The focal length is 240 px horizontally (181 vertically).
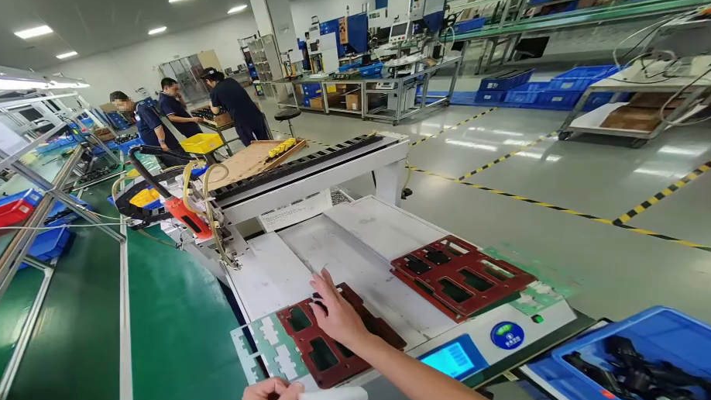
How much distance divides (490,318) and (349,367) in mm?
401

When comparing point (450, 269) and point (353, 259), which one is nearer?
point (450, 269)

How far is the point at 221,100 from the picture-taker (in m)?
2.50

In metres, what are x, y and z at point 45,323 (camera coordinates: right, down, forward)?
(-1.315, 0.716, 0.629)

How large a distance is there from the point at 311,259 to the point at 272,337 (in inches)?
12.71

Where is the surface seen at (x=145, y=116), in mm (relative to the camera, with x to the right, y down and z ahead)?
(-2321, -1305, 2308)

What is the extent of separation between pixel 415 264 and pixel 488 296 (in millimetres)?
154

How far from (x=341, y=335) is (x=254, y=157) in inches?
84.73

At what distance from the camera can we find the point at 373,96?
176.49 inches

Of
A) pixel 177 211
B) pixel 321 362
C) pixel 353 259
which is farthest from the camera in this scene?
pixel 353 259

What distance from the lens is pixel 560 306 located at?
0.81 m

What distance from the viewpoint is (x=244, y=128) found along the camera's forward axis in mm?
2747

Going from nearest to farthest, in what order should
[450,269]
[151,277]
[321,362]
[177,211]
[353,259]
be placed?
[177,211] < [321,362] < [450,269] < [353,259] < [151,277]

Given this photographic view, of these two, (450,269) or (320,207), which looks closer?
(450,269)

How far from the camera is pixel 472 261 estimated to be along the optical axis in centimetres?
71.5

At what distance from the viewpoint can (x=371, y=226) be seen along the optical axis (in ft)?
3.04

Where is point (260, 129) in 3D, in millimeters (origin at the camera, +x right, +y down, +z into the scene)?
(-1066, -1090, 2730)

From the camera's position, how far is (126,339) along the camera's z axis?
63.8cm

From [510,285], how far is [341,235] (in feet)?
1.49

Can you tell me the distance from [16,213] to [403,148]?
1.40 m

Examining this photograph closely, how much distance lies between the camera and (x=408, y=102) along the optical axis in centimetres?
422.6

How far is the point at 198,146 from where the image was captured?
250.1cm
